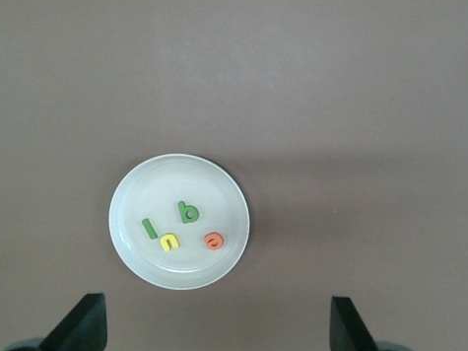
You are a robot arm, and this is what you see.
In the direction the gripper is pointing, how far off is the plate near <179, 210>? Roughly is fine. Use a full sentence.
The approach-axis offset between the TCP and the plate near <179, 210> is 38 cm.
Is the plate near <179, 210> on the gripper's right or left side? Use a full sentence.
Relative to the gripper, the plate near <179, 210> is on the left.
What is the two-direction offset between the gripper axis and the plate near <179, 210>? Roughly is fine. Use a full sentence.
In the gripper frame, pointing the fingers straight at the plate near <179, 210> calls for a shift of 8 cm to the left and 5 cm down.
